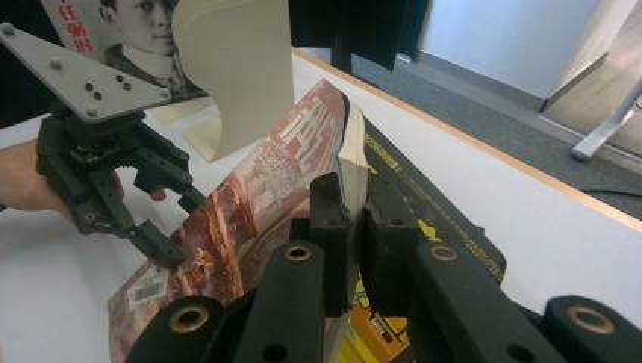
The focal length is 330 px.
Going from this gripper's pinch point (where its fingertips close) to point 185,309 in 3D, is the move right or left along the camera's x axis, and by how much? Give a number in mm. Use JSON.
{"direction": "left", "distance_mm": 33}

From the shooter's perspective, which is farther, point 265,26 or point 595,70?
point 595,70

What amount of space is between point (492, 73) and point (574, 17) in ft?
1.30

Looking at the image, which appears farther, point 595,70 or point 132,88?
point 595,70

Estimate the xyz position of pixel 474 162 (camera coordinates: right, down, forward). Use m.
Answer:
(0.190, -0.023, 0.405)

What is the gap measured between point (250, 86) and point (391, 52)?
1.25 metres

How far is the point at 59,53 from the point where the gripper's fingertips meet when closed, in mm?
207

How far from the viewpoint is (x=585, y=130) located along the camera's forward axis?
1499 millimetres

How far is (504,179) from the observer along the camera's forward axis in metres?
0.38

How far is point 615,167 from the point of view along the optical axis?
1.35m

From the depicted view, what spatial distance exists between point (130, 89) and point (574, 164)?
1643 mm

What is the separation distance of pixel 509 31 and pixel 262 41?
1593mm

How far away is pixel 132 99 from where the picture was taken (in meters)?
0.22

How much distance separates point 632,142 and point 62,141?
2.00 metres

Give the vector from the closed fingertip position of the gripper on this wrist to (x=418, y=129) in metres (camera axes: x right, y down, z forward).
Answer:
(0.127, -0.078, 0.342)

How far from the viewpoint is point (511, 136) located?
1487 mm

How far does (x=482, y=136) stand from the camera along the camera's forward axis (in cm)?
148.8

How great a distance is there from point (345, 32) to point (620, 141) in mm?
1339

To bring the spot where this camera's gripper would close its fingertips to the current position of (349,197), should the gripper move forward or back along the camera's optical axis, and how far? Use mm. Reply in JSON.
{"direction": "back", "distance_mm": 24}

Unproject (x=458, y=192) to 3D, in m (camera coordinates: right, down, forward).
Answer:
(0.155, 0.013, 0.369)

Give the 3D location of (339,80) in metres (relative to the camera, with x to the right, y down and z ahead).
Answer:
(0.033, -0.170, 0.557)

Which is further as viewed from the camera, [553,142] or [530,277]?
[553,142]

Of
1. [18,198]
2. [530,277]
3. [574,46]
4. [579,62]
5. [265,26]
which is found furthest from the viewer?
[579,62]

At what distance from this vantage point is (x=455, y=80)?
5.915ft

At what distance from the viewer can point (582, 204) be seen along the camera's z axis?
0.35 m

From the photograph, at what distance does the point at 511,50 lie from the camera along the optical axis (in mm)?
1561

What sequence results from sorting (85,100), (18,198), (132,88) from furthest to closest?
(18,198) > (132,88) > (85,100)
